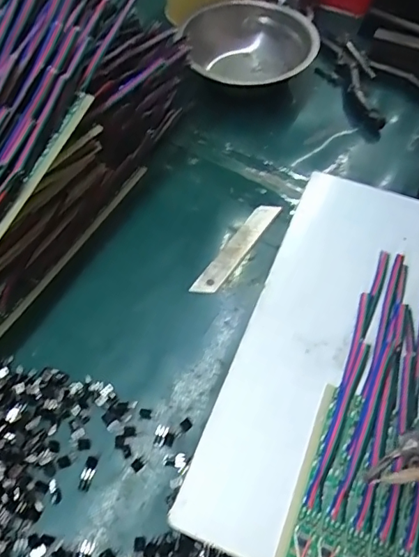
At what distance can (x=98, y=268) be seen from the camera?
35.4 centimetres

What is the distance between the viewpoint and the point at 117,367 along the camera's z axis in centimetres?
30.9

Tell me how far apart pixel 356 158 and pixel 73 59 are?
242 mm

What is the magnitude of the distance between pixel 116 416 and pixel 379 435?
153 mm

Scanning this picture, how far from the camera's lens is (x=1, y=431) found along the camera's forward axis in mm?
283

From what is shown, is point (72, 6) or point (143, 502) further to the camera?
point (72, 6)

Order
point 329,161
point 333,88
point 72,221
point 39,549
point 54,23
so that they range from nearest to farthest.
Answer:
point 39,549 < point 54,23 < point 72,221 < point 329,161 < point 333,88

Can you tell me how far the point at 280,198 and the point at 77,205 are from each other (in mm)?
161

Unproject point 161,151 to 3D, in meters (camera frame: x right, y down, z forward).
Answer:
(-0.042, -0.111, 0.414)

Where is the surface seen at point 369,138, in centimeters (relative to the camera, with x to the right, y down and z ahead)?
(14.4, -12.6, 42.6)

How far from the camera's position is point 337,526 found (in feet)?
0.752

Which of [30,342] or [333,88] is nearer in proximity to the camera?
[30,342]

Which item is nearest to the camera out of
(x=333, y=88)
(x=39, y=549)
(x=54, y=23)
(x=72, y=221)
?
(x=39, y=549)

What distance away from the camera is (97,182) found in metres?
0.376

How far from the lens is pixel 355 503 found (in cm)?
23.4

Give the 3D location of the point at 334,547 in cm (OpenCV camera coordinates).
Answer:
(6.0, 12.9, 22.5)

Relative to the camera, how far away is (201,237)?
1.210 feet

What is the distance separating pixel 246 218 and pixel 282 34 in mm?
212

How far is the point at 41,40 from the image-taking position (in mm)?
292

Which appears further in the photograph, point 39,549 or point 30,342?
point 30,342

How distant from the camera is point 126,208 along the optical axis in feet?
1.254

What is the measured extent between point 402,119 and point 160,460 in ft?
1.209

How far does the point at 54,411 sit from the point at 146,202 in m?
0.179
